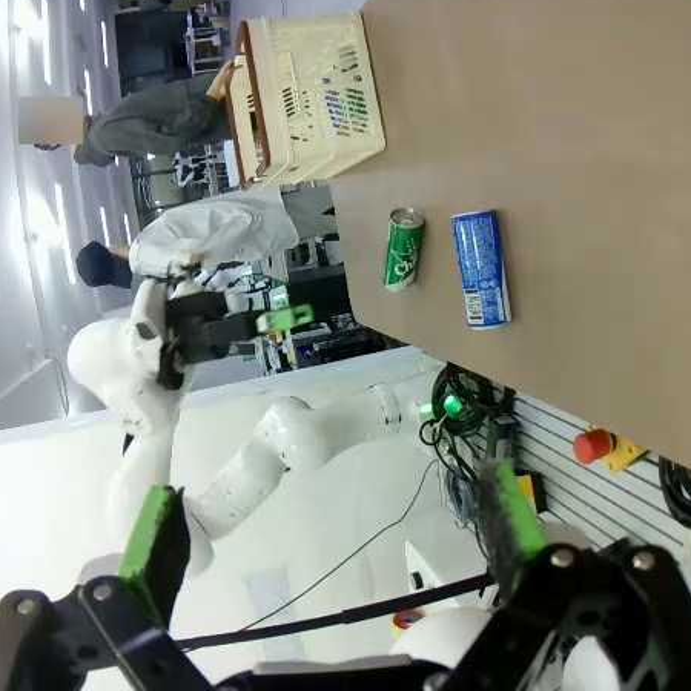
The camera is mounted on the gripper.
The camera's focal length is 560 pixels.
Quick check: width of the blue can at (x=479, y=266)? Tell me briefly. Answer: Around 2.0 in across.
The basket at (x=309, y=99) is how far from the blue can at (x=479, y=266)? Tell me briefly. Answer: About 17.1 in, straight-line.
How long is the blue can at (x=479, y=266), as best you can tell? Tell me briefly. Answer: close to 5.2 in
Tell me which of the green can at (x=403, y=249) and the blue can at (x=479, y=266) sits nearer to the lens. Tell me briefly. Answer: That's the blue can.
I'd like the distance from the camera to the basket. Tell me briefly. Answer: Its depth is about 33.4 in.
